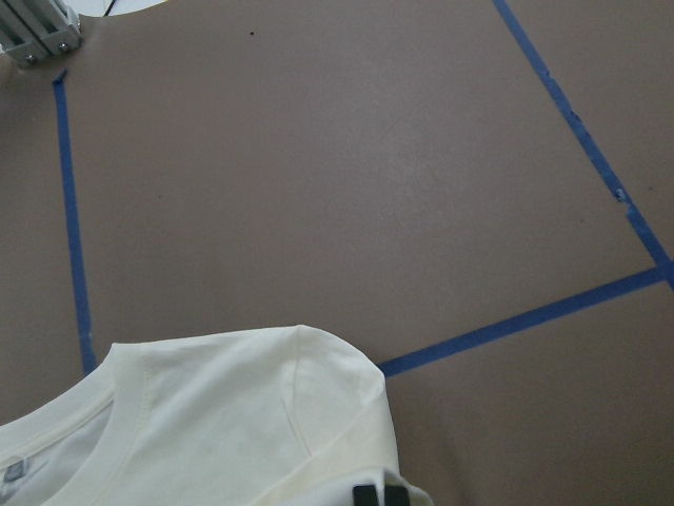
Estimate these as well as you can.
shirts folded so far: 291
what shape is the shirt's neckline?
The neckline is round and curved.
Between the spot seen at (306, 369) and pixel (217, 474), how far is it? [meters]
0.084
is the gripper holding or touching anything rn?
The dark tips at the bottom edge are right over the white fabric, but I can't tell if they're gripping it.
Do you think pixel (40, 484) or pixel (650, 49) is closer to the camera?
pixel (40, 484)
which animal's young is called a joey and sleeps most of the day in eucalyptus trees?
The koala
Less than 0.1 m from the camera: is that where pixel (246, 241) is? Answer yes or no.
no
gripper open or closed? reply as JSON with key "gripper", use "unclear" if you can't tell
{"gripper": "unclear"}
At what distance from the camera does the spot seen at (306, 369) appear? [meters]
0.320
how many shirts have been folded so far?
291 shirts have been folded so far.
